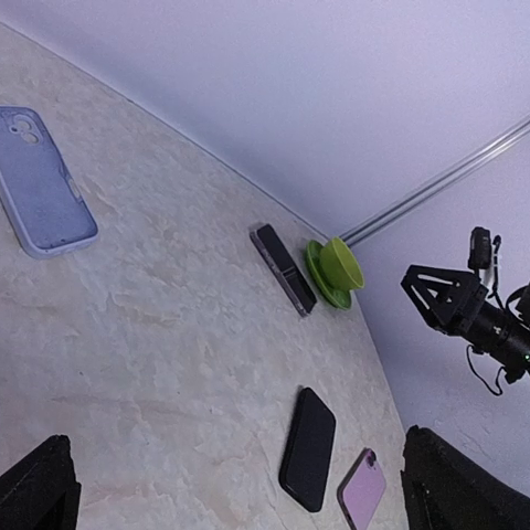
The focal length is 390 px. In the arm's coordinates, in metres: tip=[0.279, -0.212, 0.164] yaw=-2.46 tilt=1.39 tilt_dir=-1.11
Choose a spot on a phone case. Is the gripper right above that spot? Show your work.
Phone case: at (50, 215)
Where the gripper would land: (21, 502)
Gap right in the image ~ -0.050 m, ignoring height (the point only appears right of the landing spot because of the viewpoint)
Gap up in the image ~ 0.204 m
Image right, in the arm's axes = (cos(yaw), sin(yaw)) = (cos(-2.46), sin(-2.46)) = (-0.777, -0.630)
Image up, in the arm's axes = (-sin(yaw), cos(yaw)) = (0.630, -0.777)
Move = gap right * image right + gap up * image up = -0.050 * (-0.777, -0.630) + 0.204 * (0.630, -0.777) = (0.167, -0.127) m
New position = tip + move = (0.279, -0.212) + (0.167, -0.127) = (0.446, -0.339) m
Length of the move = sqrt(0.167**2 + (-0.127)**2) = 0.210 m
Lined up (within 0.02 m)? 0.210 >= 0.02, so no
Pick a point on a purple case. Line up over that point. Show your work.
Purple case: at (361, 490)
Where the gripper would land: (21, 502)
Gap right in the image ~ 0.413 m
Gap up in the image ~ 0.082 m
Image right, in the arm's axes = (cos(yaw), sin(yaw)) = (cos(-2.46), sin(-2.46)) = (-0.777, -0.630)
Image up, in the arm's axes = (-sin(yaw), cos(yaw)) = (0.630, -0.777)
Move = gap right * image right + gap up * image up = 0.413 * (-0.777, -0.630) + 0.082 * (0.630, -0.777) = (-0.269, -0.324) m
New position = tip + move = (0.279, -0.212) + (-0.269, -0.324) = (0.010, -0.536) m
Length of the move = sqrt((-0.269)**2 + (-0.324)**2) = 0.421 m
Lined up already (within 0.02 m)? 0.421 >= 0.02, so no
